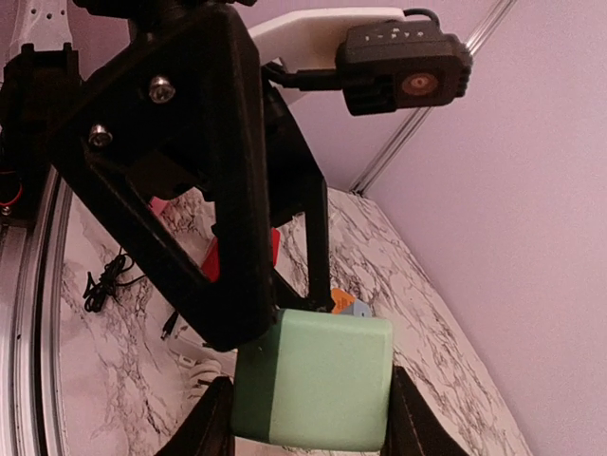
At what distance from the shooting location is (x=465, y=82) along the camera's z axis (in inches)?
4.43

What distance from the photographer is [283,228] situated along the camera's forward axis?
20.80 inches

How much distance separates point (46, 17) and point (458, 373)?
0.76 metres

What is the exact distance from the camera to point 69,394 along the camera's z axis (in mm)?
189

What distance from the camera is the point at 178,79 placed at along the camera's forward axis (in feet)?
0.23

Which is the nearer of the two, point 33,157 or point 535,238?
point 33,157

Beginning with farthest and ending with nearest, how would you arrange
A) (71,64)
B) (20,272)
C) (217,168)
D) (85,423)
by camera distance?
(71,64) > (20,272) > (85,423) > (217,168)

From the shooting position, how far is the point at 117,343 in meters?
0.25

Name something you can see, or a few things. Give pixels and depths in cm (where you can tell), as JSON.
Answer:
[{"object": "red block", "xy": [213, 256]}, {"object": "adapter", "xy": [313, 380], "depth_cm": 8.2}]

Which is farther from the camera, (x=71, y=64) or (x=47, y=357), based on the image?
(x=71, y=64)

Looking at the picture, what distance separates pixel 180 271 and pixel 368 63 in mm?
93

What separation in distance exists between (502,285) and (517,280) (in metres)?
0.04

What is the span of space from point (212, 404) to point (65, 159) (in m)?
0.08

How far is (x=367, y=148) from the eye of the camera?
2.766 feet

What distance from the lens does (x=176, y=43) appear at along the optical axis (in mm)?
65

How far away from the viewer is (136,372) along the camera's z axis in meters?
0.24

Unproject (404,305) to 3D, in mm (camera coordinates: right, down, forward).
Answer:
(198, 145, 564)

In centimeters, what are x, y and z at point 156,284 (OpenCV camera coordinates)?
(-3.3, 1.4, 7.2)
